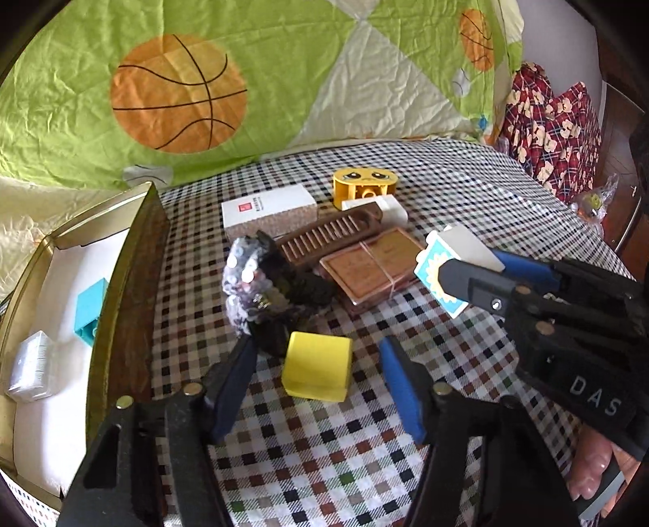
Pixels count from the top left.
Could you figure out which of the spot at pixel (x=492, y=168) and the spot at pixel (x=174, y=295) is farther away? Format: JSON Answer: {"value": "spot at pixel (x=492, y=168)"}
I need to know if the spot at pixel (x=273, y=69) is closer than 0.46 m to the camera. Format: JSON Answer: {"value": true}
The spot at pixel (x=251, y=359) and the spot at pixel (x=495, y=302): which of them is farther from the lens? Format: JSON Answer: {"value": "spot at pixel (x=251, y=359)"}
